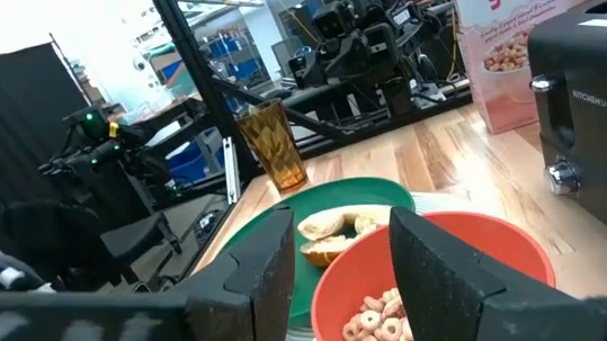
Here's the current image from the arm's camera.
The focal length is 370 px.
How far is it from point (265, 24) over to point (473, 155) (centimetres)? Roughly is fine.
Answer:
421 cm
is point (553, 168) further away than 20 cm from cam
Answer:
yep
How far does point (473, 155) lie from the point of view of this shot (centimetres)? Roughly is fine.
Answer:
52 cm
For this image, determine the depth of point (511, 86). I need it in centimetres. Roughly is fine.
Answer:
52 cm
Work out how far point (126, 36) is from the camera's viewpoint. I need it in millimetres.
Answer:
3836 mm
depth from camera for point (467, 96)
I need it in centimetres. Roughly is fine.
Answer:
71 cm
